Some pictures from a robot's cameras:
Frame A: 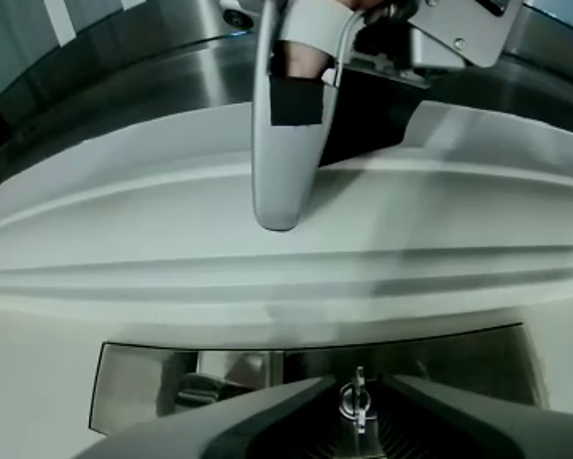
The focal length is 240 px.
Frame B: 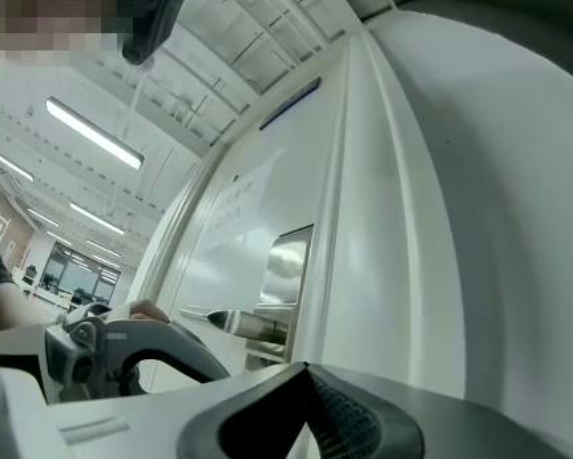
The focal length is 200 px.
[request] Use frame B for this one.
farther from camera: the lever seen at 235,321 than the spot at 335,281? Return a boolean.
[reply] true
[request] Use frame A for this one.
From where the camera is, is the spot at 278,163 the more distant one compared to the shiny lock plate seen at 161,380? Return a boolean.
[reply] false
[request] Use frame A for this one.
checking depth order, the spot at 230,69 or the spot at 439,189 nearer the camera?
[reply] the spot at 439,189
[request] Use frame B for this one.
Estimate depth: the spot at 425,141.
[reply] 12.4 cm
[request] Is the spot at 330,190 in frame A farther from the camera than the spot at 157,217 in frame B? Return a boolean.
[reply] false
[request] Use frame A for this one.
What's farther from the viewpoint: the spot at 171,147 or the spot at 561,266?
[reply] the spot at 171,147
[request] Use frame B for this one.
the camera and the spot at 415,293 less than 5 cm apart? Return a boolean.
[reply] false
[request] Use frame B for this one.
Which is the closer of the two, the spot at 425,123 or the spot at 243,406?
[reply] the spot at 243,406
